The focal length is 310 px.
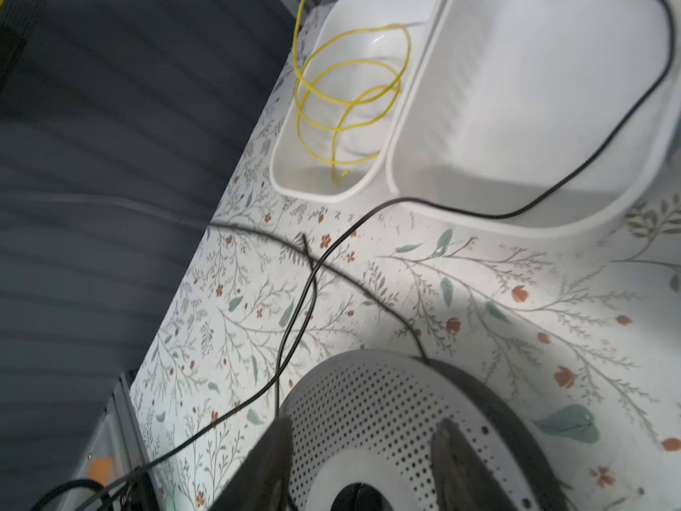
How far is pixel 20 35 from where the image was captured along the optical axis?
12.17 inches

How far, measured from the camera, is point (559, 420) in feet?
0.59

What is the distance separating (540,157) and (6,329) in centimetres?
71.2

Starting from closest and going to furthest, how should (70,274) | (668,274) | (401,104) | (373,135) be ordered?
(668,274)
(401,104)
(373,135)
(70,274)

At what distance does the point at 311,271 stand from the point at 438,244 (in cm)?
15.5

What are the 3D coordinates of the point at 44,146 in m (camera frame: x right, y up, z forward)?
(-0.396, 0.138, 0.453)

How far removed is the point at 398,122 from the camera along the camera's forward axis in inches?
9.77

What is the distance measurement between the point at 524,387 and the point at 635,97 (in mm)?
199

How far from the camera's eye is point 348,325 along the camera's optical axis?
0.31 meters

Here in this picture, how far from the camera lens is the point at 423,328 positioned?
256 millimetres

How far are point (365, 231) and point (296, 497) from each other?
8.56 inches

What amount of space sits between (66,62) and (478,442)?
608mm

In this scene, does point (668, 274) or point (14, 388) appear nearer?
point (668, 274)

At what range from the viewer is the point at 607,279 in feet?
0.61

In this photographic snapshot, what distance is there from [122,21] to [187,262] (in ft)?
1.17

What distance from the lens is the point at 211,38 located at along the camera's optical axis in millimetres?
531

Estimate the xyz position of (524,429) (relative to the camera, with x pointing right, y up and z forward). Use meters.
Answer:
(0.118, -0.104, 0.191)

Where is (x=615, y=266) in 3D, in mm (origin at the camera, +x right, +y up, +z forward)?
(174, -7, 184)

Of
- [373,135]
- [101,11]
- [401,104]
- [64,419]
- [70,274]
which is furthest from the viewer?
[64,419]

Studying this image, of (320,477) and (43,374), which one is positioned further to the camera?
(43,374)

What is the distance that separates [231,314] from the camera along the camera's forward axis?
439 millimetres

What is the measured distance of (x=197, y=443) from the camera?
1.330 feet

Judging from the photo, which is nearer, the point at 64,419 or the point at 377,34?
the point at 377,34
